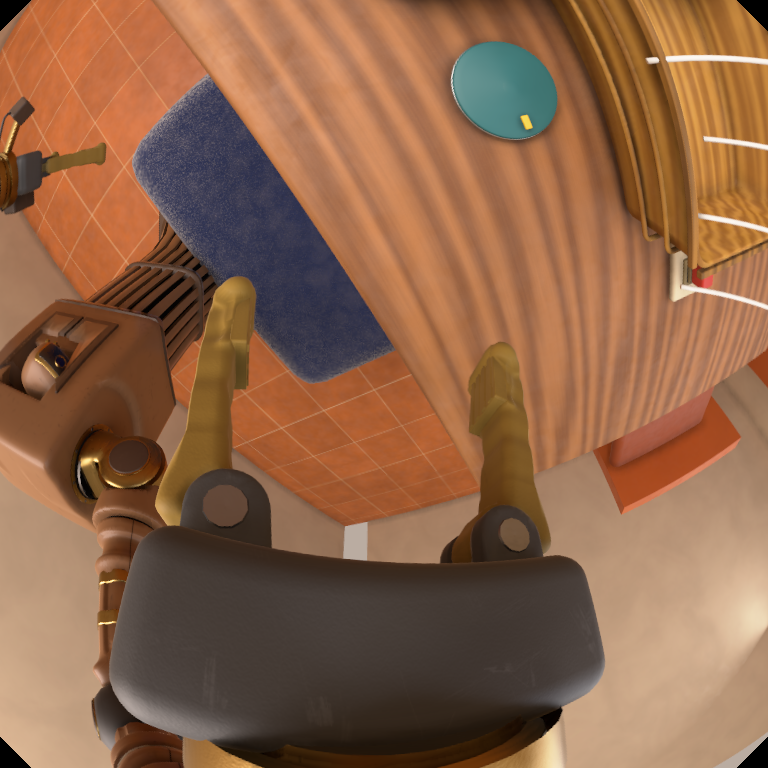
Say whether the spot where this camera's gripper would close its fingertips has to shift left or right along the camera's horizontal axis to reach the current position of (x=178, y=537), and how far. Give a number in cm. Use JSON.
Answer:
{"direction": "left", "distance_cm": 2.5}

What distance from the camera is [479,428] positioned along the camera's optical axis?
11.8 centimetres

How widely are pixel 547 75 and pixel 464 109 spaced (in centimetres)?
12.1

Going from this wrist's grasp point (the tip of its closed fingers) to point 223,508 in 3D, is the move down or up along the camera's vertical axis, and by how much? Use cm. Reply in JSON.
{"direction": "down", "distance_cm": 4.5}

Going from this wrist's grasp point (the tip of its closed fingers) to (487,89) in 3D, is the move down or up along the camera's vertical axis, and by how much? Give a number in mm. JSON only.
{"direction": "up", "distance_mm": 298}

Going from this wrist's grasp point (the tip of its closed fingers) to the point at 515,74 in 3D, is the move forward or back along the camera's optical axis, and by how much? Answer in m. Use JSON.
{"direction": "forward", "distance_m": 0.068}

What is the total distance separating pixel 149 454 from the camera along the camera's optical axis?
327mm

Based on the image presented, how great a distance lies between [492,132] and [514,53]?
0.371 ft

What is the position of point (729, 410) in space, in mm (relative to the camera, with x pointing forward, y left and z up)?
(1339, -2642, -203)

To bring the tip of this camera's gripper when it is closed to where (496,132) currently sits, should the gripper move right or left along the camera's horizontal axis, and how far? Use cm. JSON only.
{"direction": "right", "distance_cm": 13.2}

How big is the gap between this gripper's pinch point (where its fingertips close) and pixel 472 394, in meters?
0.052

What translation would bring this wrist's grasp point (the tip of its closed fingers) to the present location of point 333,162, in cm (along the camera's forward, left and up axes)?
(16.4, 5.3, 23.5)

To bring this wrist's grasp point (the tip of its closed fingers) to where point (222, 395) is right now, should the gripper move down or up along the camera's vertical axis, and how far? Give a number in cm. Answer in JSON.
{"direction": "down", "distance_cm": 2.5}

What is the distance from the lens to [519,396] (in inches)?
4.56

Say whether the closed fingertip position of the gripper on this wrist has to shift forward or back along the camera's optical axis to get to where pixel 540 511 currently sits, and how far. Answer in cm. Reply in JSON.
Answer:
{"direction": "back", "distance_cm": 5.9}

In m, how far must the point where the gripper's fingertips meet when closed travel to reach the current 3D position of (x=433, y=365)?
0.375

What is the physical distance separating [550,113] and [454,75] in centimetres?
12.0

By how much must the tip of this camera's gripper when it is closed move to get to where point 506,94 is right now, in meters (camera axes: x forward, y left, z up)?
(0.087, -0.139, 0.295)

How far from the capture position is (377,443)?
1778mm

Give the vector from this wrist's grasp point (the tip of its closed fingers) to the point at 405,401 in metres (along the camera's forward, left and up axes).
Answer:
(1.425, -0.112, -0.109)
